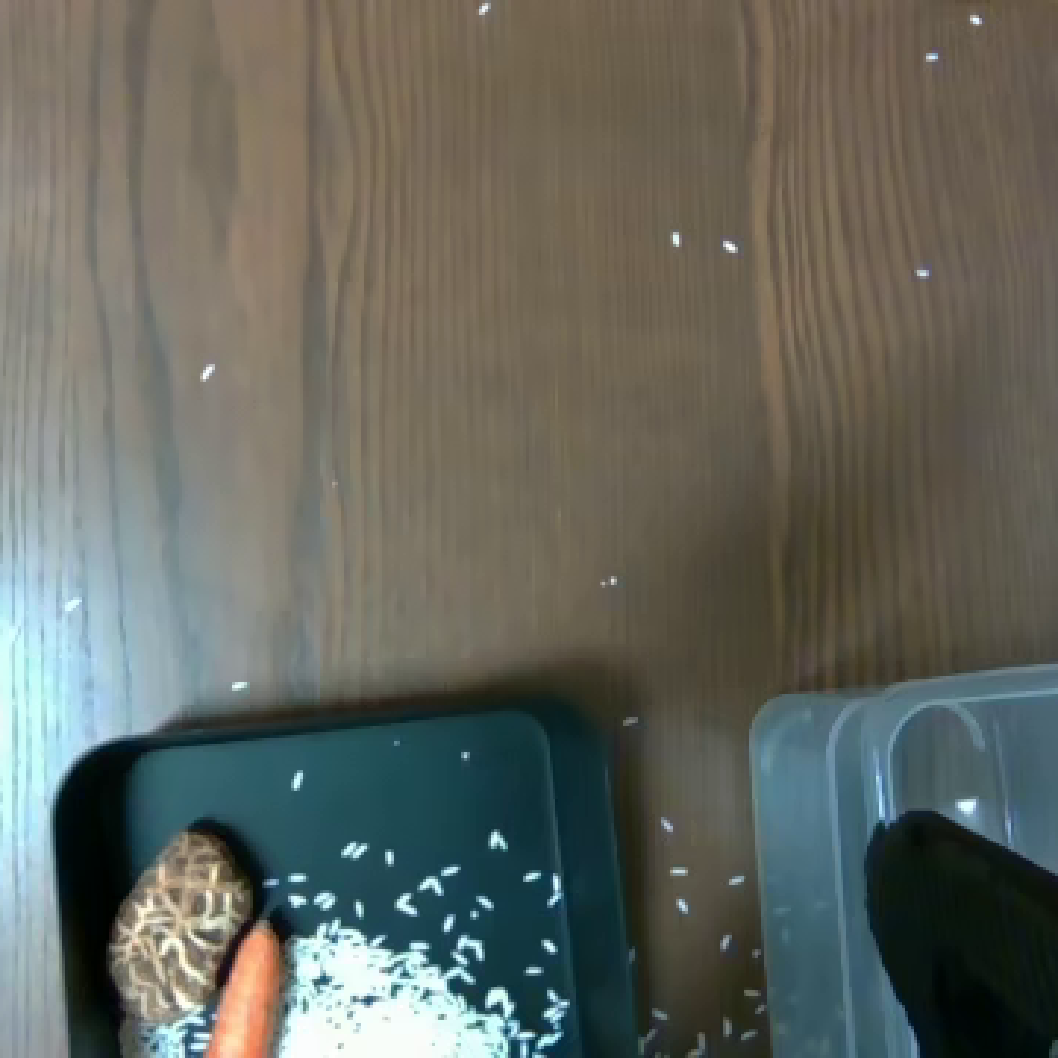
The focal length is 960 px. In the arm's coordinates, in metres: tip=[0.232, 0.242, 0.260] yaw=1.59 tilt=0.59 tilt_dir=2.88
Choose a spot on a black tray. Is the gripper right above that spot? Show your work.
Black tray: at (424, 780)
Spot straight below the gripper: (287, 697)
Offset right in the picture: about 0.052 m
Offset up in the picture: about -0.031 m
Picture right, in the arm's axes = (cos(yaw), sin(yaw)) = (cos(1.59), sin(1.59)) = (-0.019, 1.000)
Picture up, in the arm's axes = (-sin(yaw), cos(yaw)) = (-1.000, -0.019)
Move = offset right * picture right + offset up * picture up = 0.052 * (-0.019, 1.000) + (-0.031) * (-1.000, -0.019) = (0.030, 0.053) m
Goal = tip + move = (0.232, 0.242) + (0.030, 0.053) = (0.262, 0.295) m
Length of the move = sqrt(0.030^2 + 0.053^2) = 0.061 m
Lined up (within 0.02 m)? 0.061 >= 0.02, so no
